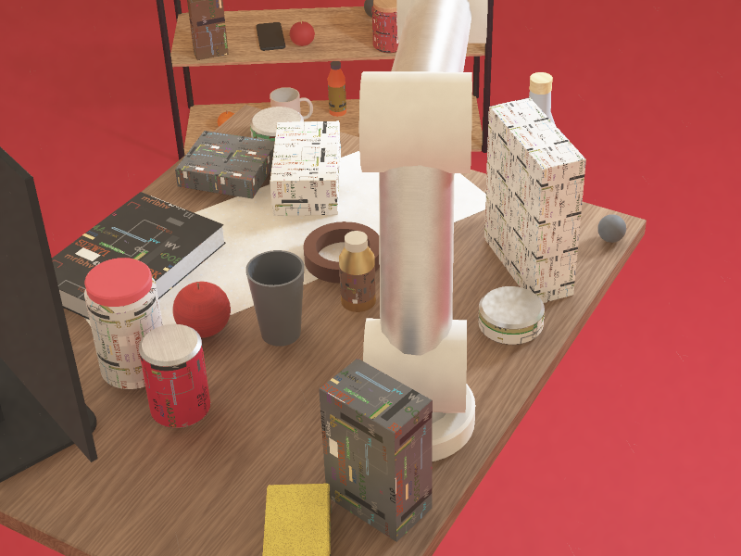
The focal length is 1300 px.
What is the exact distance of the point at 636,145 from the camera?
12.034ft

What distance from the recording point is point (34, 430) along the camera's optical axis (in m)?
1.561

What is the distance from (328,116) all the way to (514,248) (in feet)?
7.022

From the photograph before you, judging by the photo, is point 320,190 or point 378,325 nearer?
point 378,325

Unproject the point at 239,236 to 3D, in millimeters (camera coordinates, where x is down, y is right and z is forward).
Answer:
(-59, -189, 1867)

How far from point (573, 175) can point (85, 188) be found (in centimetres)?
221.8

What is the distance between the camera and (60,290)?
1.736 m

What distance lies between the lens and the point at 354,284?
1701mm

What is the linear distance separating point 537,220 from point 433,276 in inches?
10.79

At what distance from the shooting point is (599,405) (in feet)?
9.395

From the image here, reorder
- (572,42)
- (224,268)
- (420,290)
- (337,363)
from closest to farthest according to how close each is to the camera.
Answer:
(420,290) → (337,363) → (224,268) → (572,42)

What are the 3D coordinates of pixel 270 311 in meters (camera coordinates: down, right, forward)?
(0.043, -0.127, 1.638)

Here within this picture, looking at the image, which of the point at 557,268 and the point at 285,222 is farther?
the point at 285,222

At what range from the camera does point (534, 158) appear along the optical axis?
5.286 feet

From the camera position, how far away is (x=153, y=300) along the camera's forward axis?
156.5 centimetres

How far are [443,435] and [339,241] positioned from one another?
0.439 m

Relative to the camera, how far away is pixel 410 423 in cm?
133.8
